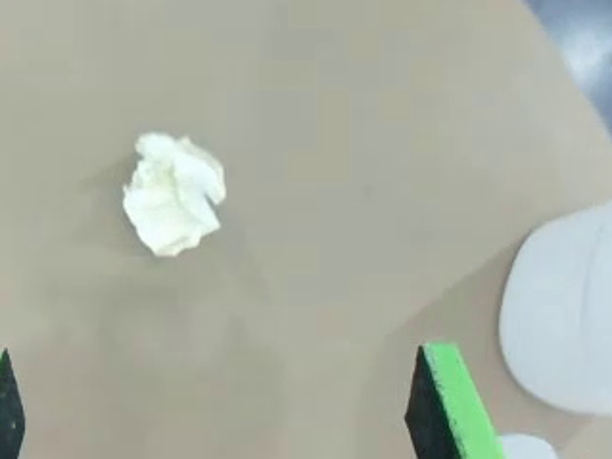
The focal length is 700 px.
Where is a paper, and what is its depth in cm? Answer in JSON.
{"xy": [177, 185], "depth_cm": 39.9}
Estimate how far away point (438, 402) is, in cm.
11.2
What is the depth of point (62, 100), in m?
0.424
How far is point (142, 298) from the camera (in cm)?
40.3
